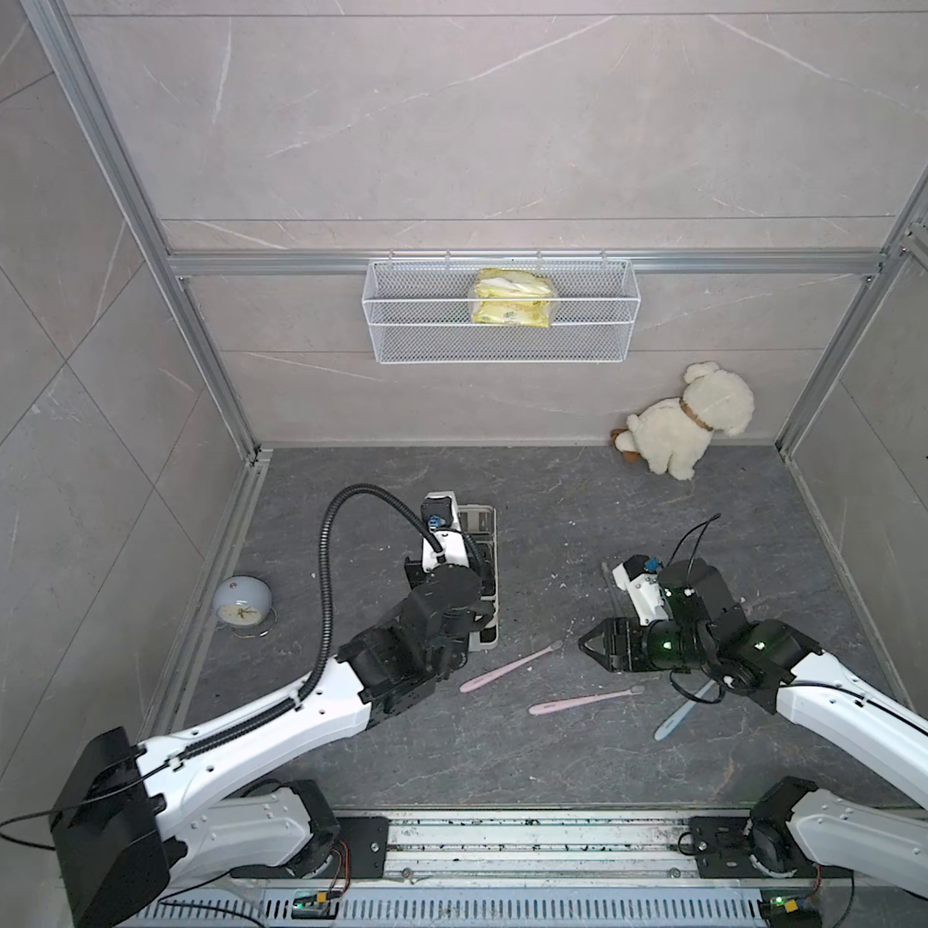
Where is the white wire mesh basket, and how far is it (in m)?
(469, 312), 0.896 m
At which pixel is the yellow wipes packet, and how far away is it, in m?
(503, 297), 0.890 m
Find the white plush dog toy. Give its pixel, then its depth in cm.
(667, 435), 111.9 cm
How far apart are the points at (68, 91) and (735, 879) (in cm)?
134.3
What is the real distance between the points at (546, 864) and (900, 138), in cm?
112.5
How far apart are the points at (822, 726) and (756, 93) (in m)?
0.800
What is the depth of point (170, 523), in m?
1.003
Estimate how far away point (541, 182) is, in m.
0.854
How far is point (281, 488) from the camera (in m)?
1.167
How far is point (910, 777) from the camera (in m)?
0.462
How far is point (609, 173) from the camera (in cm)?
83.8
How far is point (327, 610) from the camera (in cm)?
52.3
